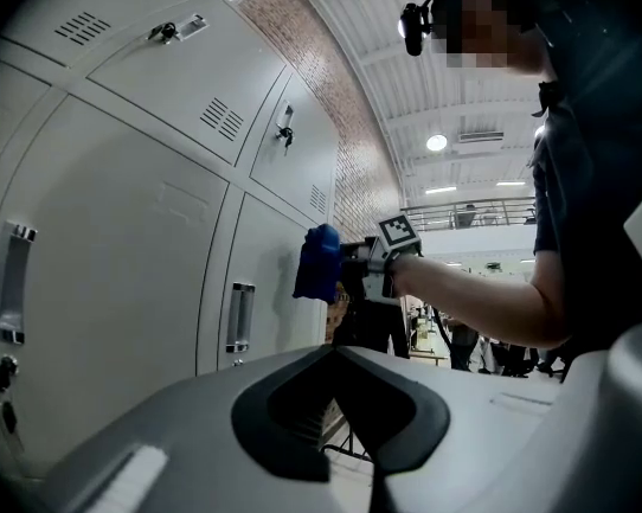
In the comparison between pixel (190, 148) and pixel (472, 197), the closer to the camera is pixel (190, 148).
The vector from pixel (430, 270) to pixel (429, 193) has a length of 5.98 metres.
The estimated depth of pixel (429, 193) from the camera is 4.89 metres.
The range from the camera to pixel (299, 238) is 0.39 metres.
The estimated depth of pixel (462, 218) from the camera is 4.12 metres.
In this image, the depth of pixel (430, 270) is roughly 0.26 metres.
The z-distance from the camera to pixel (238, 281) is 0.26 metres.
